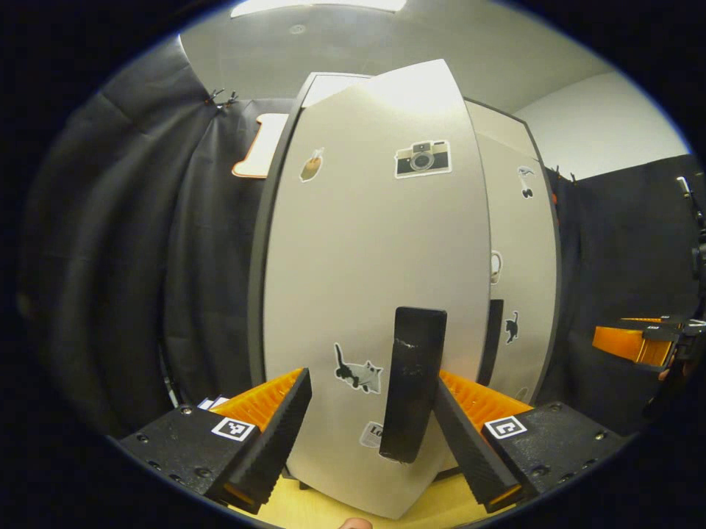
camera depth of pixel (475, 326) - 5.1 inches
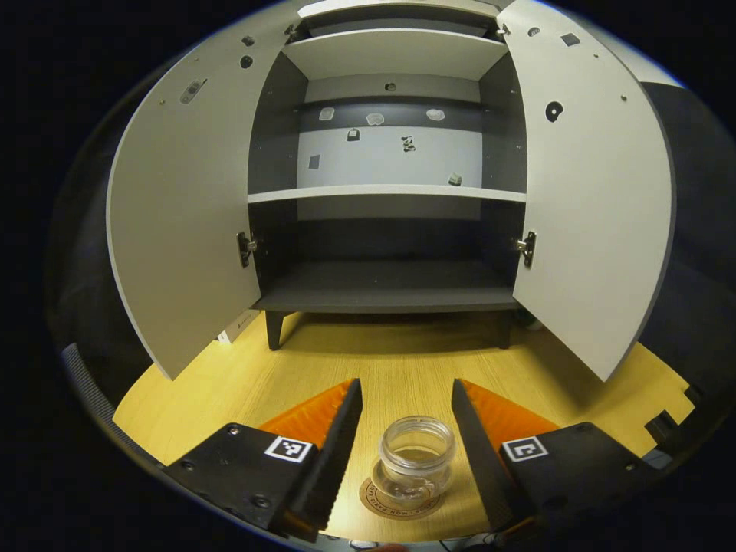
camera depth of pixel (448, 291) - 16.2 inches
